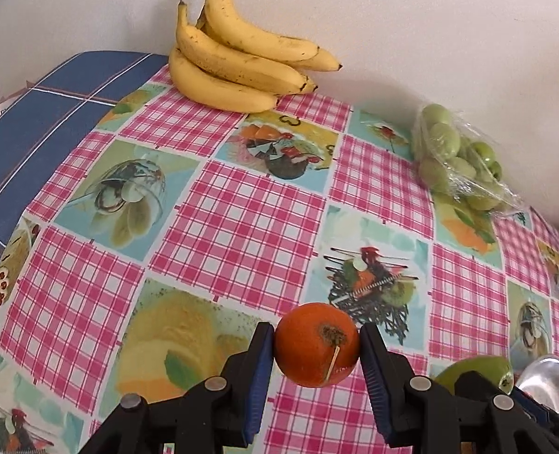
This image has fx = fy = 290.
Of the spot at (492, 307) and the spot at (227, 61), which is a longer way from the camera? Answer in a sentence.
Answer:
The spot at (227, 61) is the more distant one.
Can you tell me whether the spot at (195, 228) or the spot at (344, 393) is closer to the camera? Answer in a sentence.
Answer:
The spot at (344, 393) is the nearer one.
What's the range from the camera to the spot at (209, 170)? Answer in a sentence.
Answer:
The depth is 271 millimetres.
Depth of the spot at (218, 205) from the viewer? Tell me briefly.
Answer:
About 254 millimetres.
